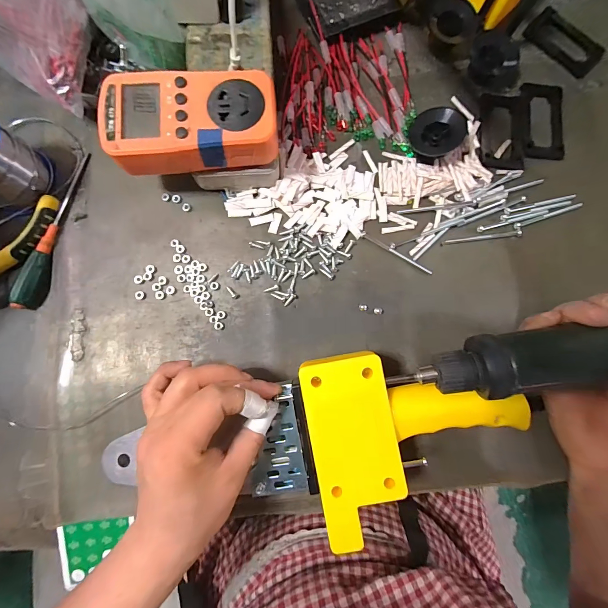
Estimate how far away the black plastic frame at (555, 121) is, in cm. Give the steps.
Endpoints: (540, 84), (543, 160)
True size ≈ 7.6 cm
Size in the image = √((543 − 540)² + (160 − 84)²) = 76 px
Focal length ≈ 310 px
Distance = focal length × true size / size in the image = 310 × 7.6 / 76 = 31.0 cm
